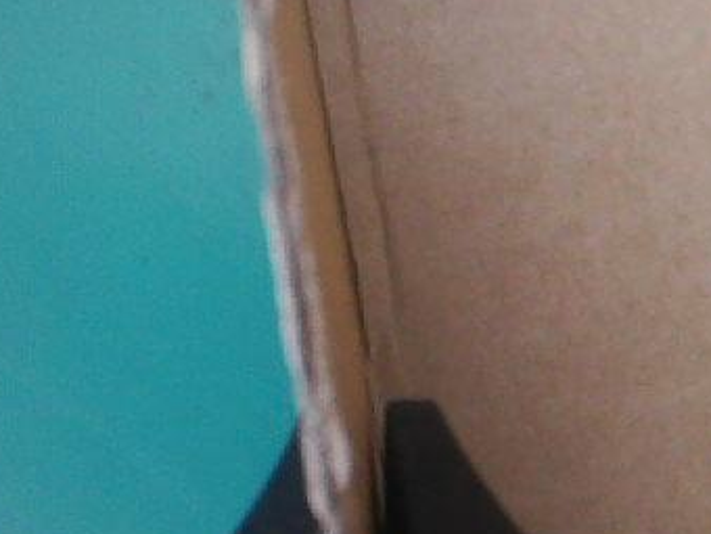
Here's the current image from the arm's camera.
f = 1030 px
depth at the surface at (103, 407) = 38.4 cm
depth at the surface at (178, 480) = 37.4 cm
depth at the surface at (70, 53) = 33.6 cm
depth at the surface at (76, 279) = 37.0 cm
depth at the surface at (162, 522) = 38.7 cm
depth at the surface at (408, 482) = 9.8 cm
